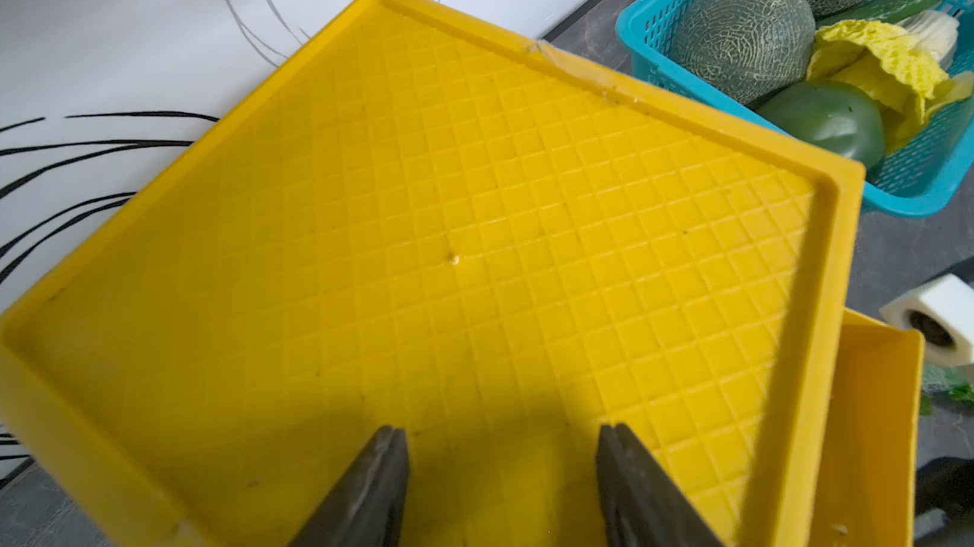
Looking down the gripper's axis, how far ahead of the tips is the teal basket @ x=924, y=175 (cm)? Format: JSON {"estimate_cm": 20.1}
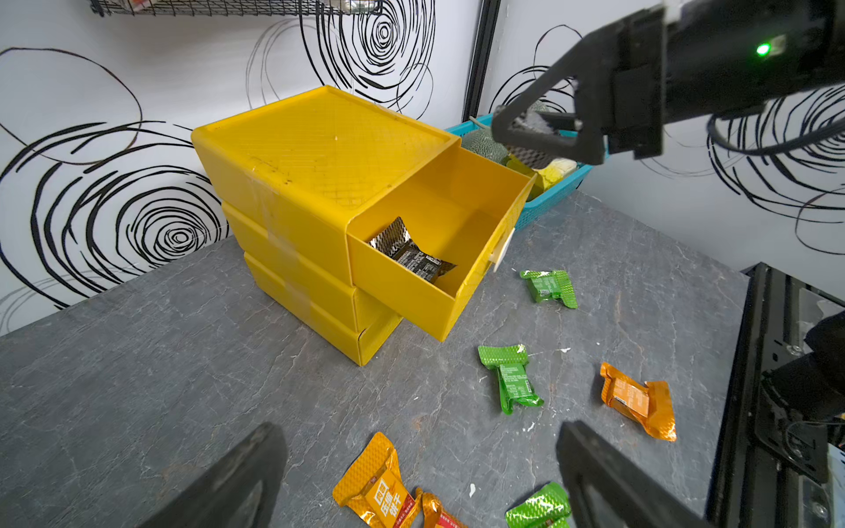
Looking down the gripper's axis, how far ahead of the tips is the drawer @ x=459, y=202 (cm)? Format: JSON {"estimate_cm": 30.3}
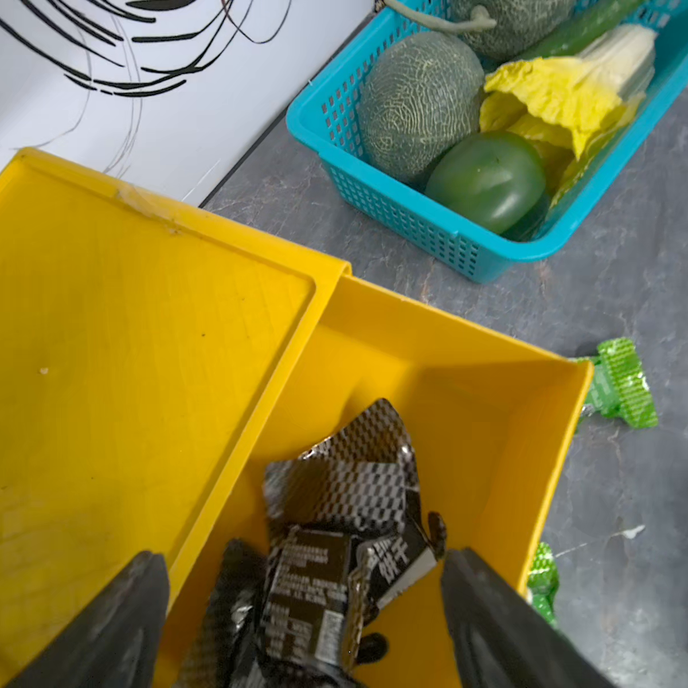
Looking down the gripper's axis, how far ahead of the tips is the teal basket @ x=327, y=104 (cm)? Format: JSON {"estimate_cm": 37.7}
